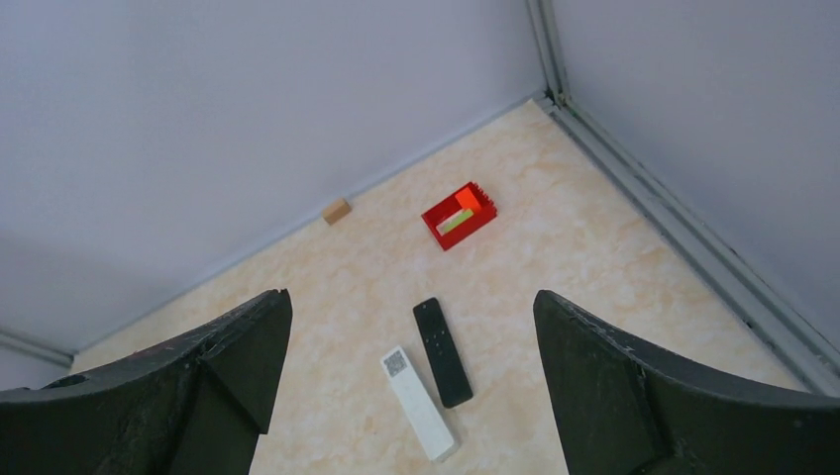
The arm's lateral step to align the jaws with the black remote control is 1.5 inches to the right.
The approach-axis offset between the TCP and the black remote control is 5.5 inches.
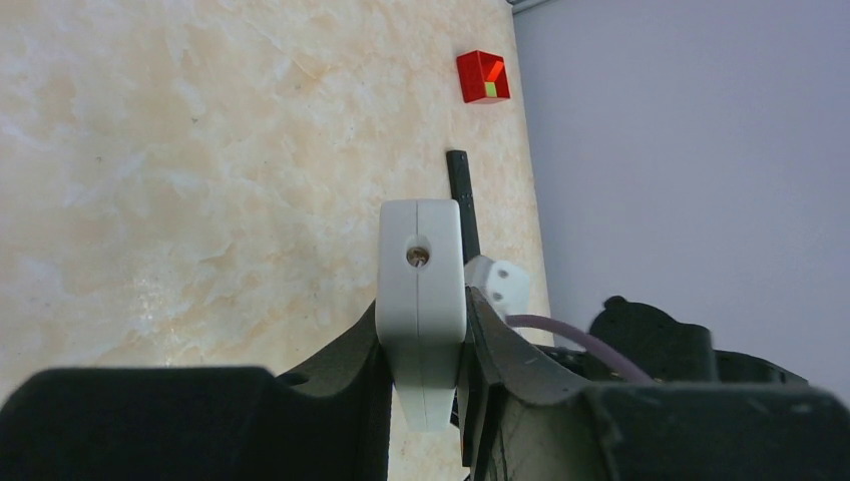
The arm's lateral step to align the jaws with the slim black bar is 1.1 inches to the right.
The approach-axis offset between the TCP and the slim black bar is 14.1 inches.
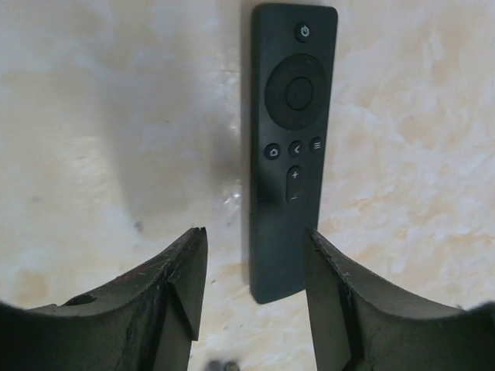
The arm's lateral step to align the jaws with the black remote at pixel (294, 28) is 0.7 inches to the right.
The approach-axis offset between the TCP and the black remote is 2.2 inches.
